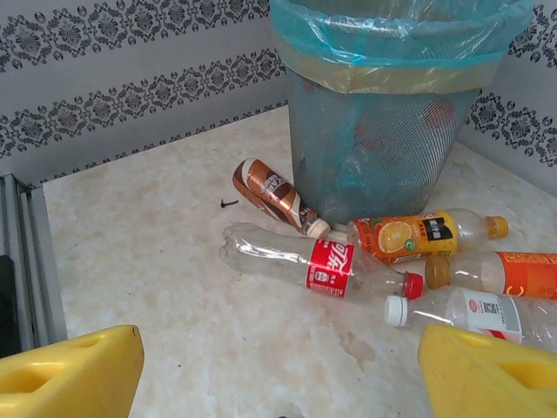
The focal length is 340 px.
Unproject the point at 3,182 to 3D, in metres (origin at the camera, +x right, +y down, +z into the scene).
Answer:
(-0.488, -0.054, 0.601)

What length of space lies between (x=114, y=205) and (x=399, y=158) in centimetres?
43.5

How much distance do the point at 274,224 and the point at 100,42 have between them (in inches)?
16.80

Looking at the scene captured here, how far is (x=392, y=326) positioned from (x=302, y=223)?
0.172 meters

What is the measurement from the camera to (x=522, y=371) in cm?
7.1

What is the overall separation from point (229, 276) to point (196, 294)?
4.7cm

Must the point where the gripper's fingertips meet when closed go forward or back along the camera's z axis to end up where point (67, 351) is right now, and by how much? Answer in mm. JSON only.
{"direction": "back", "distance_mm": 19}

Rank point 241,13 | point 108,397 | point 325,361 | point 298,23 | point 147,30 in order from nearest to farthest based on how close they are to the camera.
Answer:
point 108,397 → point 298,23 → point 325,361 → point 147,30 → point 241,13

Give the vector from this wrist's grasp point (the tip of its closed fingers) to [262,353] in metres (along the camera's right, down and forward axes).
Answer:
(-0.019, 0.120, 0.281)

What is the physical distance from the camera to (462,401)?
0.074 metres

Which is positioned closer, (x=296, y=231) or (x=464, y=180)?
(x=296, y=231)

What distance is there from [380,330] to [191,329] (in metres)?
0.218

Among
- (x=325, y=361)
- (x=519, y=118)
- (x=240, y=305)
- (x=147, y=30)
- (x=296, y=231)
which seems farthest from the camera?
(x=147, y=30)

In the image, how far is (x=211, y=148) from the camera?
0.656m

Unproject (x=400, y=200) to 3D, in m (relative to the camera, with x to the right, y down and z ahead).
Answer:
(0.154, -0.015, 0.432)

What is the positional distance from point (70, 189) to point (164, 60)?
0.293 metres

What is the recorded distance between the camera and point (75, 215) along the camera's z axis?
53.5cm

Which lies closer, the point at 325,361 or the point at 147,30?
the point at 325,361

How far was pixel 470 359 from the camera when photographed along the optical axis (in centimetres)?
7.1

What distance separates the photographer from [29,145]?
0.603 metres

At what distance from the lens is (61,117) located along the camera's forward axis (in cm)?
60.6

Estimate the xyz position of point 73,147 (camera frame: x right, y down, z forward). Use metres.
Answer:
(-0.391, -0.124, 0.647)

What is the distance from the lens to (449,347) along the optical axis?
7.9 centimetres

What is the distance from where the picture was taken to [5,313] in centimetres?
40.3

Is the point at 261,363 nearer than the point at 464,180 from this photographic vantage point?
Yes

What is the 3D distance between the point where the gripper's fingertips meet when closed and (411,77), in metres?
0.274

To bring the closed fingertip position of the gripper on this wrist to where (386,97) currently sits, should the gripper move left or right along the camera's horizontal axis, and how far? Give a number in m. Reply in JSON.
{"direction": "right", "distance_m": 0.098}
